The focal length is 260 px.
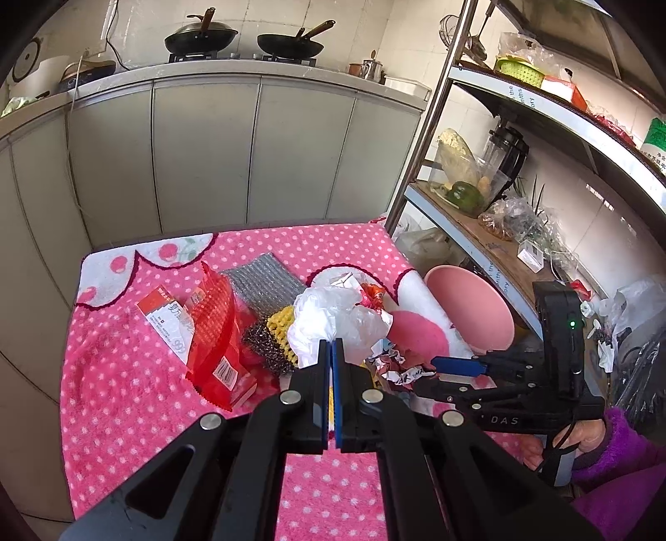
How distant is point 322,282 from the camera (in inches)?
13.83

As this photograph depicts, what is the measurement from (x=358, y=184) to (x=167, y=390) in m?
1.204

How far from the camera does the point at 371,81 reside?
0.805 meters

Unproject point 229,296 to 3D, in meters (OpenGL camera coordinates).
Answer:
(-0.091, -0.012, -0.219)

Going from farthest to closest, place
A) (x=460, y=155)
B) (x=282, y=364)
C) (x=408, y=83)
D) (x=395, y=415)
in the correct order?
(x=408, y=83) > (x=460, y=155) > (x=282, y=364) > (x=395, y=415)

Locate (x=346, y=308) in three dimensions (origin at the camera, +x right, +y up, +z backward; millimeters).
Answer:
(9, -14, -144)

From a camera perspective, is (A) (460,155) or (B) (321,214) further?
(B) (321,214)

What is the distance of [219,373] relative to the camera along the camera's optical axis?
0.606 ft

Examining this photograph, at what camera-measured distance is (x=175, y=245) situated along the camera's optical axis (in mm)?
316

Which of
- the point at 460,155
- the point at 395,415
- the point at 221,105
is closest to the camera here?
the point at 395,415

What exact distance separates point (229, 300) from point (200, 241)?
16.8cm

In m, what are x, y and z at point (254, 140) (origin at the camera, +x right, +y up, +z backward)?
(-0.291, 0.543, -0.839)

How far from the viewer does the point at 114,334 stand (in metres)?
0.208

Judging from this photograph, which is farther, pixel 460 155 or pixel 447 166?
pixel 447 166

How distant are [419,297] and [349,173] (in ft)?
3.076

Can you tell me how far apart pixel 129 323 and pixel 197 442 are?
0.261 metres

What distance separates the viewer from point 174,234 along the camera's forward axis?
963 millimetres

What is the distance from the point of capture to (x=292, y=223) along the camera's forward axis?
1217 millimetres

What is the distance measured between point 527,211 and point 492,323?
0.344m

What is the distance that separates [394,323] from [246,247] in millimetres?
231

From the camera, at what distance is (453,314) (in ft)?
1.901

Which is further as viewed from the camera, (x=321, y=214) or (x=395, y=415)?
(x=321, y=214)

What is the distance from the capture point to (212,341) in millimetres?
179
